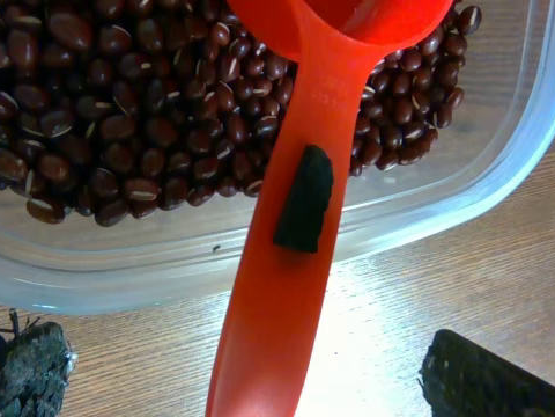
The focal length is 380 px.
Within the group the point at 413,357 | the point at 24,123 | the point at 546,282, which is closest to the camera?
the point at 24,123

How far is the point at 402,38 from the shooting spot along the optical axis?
7.9cm

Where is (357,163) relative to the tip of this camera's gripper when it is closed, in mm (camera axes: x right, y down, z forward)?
(31, -48, 20)

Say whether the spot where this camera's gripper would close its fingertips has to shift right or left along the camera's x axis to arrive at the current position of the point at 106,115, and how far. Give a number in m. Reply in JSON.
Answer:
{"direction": "left", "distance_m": 0.031}

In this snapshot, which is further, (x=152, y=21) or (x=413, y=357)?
(x=413, y=357)

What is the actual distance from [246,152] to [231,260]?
0.111 ft

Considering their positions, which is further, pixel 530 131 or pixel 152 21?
pixel 530 131

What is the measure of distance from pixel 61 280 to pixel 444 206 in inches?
3.58

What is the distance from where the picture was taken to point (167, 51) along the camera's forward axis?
0.274 ft

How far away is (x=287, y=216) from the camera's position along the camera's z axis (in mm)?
66

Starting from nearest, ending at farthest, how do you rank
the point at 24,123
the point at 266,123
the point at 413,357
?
the point at 24,123
the point at 266,123
the point at 413,357

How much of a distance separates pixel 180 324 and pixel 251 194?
0.088m

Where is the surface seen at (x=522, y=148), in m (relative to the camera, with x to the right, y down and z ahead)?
(0.066, -0.016, 0.106)

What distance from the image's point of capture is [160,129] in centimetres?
8.5

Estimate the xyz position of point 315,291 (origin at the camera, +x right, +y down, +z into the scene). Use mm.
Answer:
(7, 15, 69)

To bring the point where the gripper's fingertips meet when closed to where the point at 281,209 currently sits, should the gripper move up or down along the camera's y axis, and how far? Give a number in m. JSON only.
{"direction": "up", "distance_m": 0.035}

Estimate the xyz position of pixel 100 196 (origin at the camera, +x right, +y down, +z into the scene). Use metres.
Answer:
(-0.041, -0.003, 0.083)

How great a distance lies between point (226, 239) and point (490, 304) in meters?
0.182

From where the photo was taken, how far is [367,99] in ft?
0.371

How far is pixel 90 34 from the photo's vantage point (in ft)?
0.246

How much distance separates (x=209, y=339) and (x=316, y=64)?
136 millimetres

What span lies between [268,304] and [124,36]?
6.3 centimetres

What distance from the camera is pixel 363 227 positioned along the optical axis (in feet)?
0.306

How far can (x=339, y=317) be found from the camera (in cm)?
19.6

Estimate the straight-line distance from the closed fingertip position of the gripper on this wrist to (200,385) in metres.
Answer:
0.097

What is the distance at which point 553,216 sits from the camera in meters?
0.242

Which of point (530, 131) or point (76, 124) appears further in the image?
point (530, 131)
